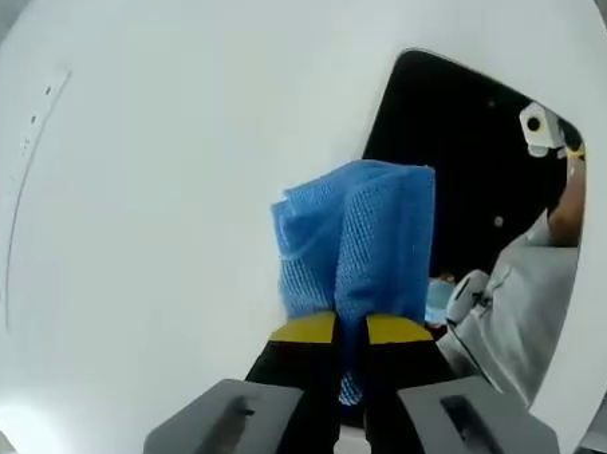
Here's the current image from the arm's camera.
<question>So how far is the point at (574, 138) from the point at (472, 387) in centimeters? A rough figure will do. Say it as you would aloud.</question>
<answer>twenty-one centimetres</answer>
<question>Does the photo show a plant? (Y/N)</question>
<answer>N</answer>
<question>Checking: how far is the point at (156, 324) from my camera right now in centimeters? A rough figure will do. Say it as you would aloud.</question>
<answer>fifteen centimetres</answer>
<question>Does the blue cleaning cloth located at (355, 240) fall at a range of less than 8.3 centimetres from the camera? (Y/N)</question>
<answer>N</answer>
